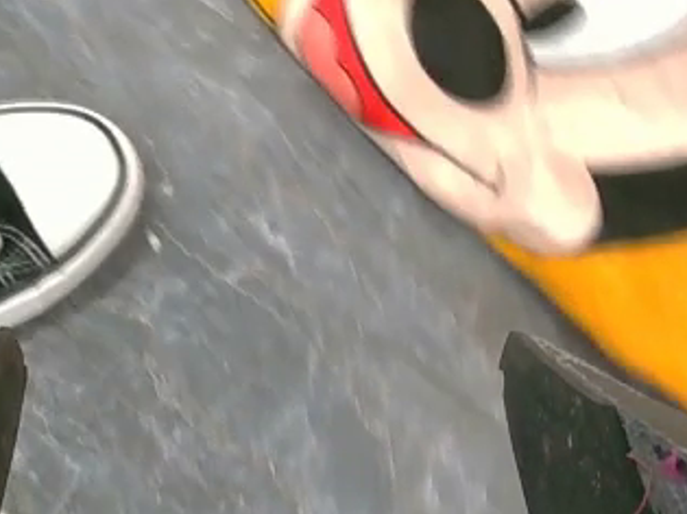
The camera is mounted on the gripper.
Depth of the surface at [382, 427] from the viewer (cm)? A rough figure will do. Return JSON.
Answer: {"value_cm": 40}
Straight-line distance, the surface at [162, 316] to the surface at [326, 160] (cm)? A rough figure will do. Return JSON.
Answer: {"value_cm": 12}
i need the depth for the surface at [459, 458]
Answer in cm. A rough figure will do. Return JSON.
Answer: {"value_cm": 40}
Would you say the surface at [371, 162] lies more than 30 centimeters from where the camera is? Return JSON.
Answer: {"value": true}
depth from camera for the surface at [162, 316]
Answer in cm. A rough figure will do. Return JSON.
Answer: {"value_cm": 38}
